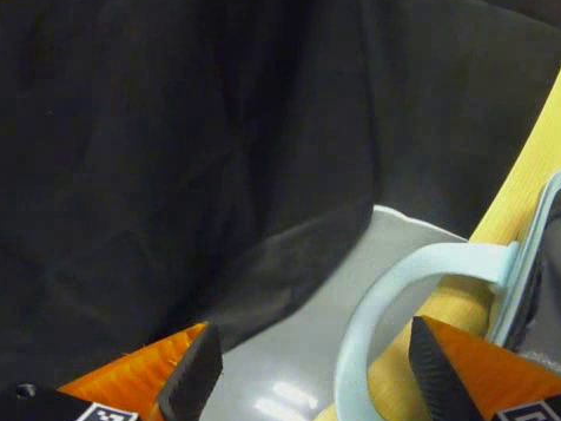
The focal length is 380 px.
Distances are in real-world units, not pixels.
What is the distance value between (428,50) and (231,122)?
1.307ft

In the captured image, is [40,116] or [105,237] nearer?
[40,116]

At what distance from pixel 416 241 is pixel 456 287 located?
78.1 cm

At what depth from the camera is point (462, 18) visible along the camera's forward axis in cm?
49.3

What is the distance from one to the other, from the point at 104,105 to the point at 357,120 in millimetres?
496

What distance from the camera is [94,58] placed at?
12.74 inches

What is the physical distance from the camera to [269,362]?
86.1 centimetres

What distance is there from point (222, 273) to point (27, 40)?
539 millimetres

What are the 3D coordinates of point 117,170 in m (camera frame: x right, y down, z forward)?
(-0.197, -0.050, 0.422)

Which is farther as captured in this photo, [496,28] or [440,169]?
[440,169]

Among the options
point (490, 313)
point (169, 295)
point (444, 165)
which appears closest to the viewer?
point (490, 313)

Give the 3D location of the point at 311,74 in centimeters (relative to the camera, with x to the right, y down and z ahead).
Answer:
(4.9, -25.0, 57.6)

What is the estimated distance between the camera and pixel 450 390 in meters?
0.083

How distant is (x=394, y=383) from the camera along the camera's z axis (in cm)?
17.3

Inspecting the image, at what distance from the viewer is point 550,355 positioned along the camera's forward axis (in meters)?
0.150

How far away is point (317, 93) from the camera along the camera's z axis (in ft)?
1.987

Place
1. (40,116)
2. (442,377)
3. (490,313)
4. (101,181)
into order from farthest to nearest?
(101,181), (40,116), (490,313), (442,377)

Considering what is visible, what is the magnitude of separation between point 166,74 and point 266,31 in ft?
0.540

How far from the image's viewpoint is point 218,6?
1.244 ft

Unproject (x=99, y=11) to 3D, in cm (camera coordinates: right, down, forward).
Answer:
(-18.7, -21.5, 29.3)

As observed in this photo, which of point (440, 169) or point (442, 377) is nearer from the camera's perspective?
point (442, 377)

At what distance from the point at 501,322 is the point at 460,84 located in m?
0.617

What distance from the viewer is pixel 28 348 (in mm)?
425
